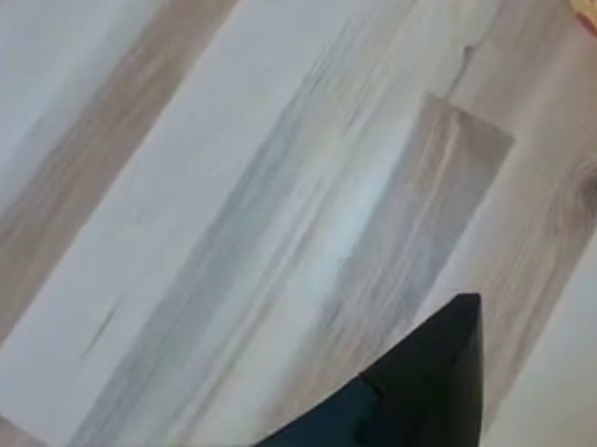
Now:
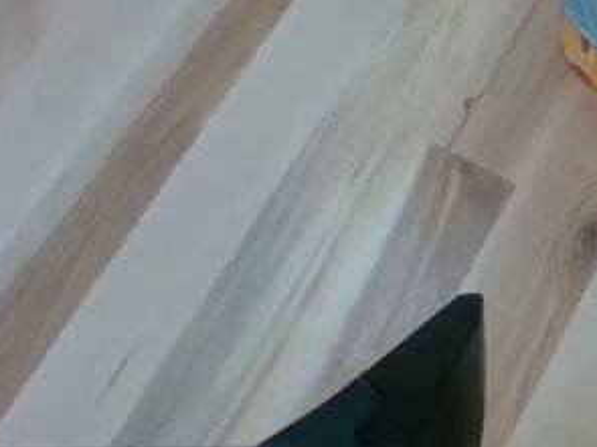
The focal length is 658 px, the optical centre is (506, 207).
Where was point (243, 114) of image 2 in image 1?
[231, 58]
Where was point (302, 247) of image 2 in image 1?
[294, 199]
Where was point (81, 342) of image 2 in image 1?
[65, 293]
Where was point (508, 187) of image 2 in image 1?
[508, 140]
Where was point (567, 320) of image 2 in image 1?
[566, 277]
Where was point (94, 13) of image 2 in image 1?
out of view
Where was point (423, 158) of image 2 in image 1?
[420, 108]
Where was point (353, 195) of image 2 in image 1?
[346, 145]
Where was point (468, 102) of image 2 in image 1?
[468, 49]
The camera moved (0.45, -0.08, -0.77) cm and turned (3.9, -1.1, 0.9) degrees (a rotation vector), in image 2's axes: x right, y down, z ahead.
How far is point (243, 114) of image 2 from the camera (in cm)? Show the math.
Same point in image 1: (231, 58)
Lens distortion: small
Corrected for the turn = (231, 58) rotated by (-3.9, 1.1, -0.9) degrees = (247, 110)
Shift in x = 247 - 243 = 4 px, too small to triangulate
Depth by eye ≈ 28.2 cm
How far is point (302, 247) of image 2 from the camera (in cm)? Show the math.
Same point in image 1: (294, 199)
Lens distortion: small
Corrected for the turn = (294, 199) rotated by (-3.9, 1.1, -0.9) degrees = (308, 247)
Shift in x = 308 - 302 = 6 px, too small to triangulate
Depth by eye ≈ 26.4 cm
